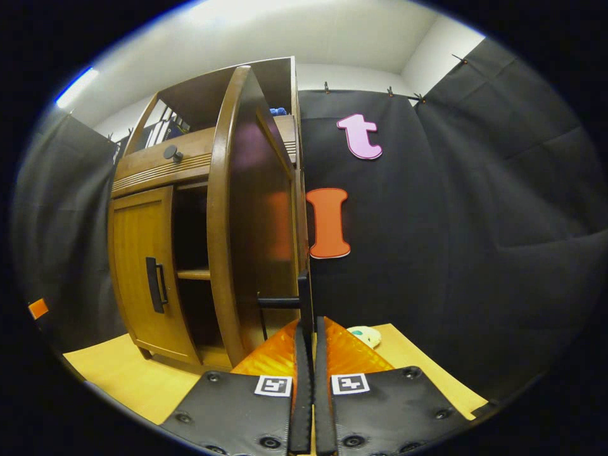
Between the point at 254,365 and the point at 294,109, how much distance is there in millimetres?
550

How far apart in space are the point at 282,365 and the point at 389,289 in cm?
86.4

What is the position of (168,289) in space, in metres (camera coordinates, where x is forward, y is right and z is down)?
(0.376, -0.319, 0.161)

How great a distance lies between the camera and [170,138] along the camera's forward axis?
1.764 ft

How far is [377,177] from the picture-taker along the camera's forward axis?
2.811 ft

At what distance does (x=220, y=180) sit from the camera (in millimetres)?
115

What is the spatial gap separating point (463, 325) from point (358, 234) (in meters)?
0.76

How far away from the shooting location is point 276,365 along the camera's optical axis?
0.243 feet

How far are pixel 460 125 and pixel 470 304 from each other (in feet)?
3.39

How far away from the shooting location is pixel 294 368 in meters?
0.07

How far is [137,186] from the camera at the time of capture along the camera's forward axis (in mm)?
401

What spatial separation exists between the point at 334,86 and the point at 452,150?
826mm

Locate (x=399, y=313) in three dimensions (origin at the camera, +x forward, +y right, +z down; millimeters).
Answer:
(785, 443, 448)

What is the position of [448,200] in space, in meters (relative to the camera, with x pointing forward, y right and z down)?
(0.815, 0.712, -0.161)

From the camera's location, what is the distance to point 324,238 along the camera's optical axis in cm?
84.2

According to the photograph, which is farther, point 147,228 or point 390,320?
point 390,320

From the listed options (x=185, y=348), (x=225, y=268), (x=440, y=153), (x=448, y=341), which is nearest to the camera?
(x=225, y=268)

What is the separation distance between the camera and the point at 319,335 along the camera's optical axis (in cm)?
10.1

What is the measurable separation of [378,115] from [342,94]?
25.9 cm

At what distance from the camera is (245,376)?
2.36 inches

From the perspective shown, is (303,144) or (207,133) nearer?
(207,133)

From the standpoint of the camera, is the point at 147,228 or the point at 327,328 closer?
the point at 327,328

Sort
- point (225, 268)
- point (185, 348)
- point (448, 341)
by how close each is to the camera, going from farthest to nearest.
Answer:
point (448, 341)
point (185, 348)
point (225, 268)
